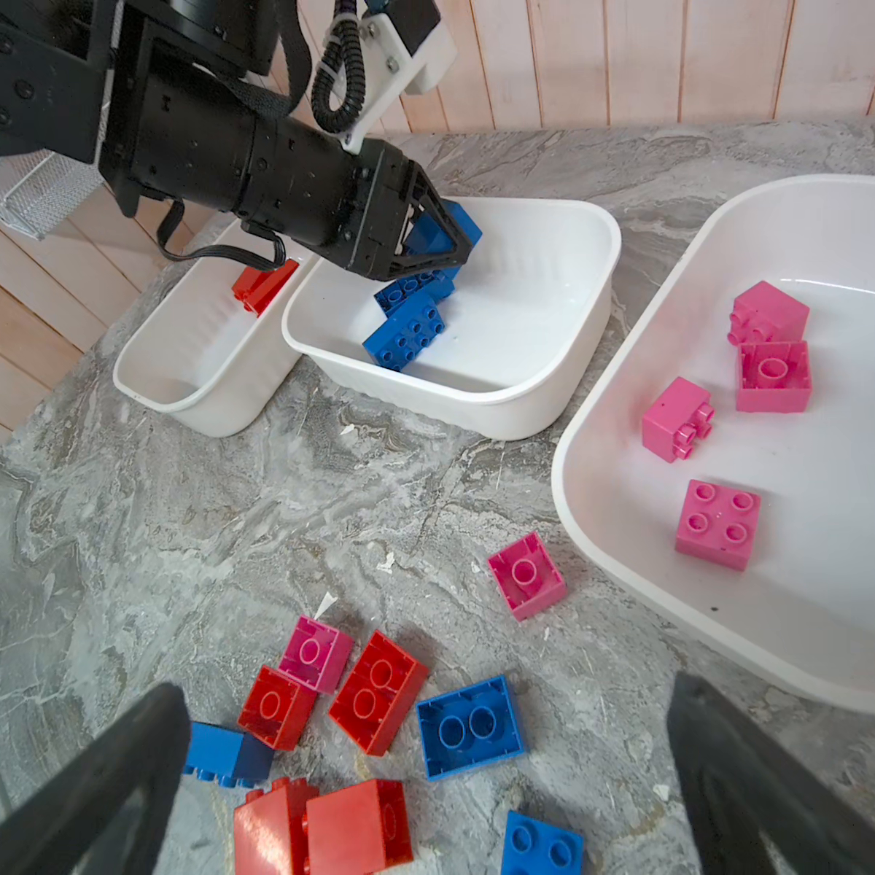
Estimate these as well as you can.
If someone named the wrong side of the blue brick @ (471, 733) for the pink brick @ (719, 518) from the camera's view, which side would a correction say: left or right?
right
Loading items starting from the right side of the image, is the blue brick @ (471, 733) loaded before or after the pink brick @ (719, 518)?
after
